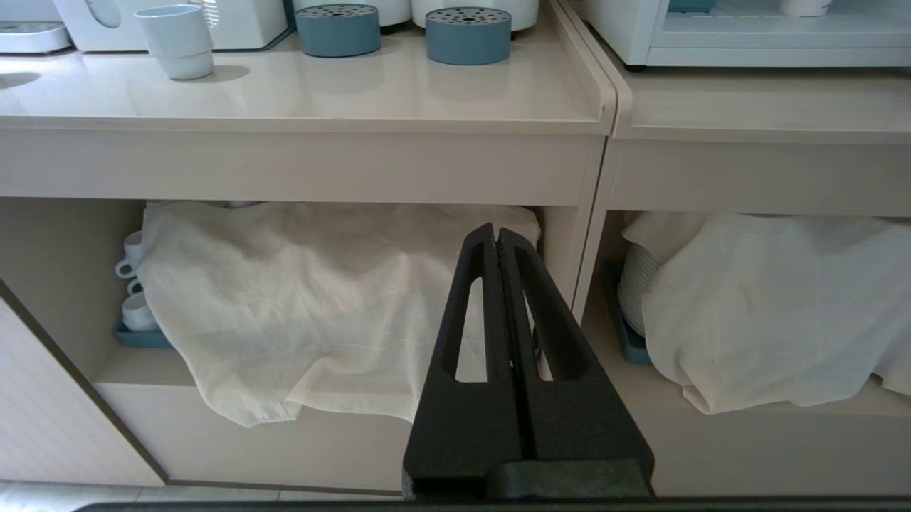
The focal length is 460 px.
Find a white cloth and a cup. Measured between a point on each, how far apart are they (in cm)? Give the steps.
White cloth: pixel (295, 286), depth: about 77.1 cm
Cup: pixel (172, 23), depth: about 54.4 cm
Difference in the image plane: about 33.2 cm
Depth difference = 77.1 - 54.4 = 22.7 cm
Straight-line distance = sqrt(difference in the image plane^2 + depth difference^2) = sqrt(33.2^2 + 22.7^2) = 40.2 cm
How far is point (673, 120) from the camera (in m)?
0.477
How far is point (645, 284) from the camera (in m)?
0.789
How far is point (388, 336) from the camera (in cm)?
77.6
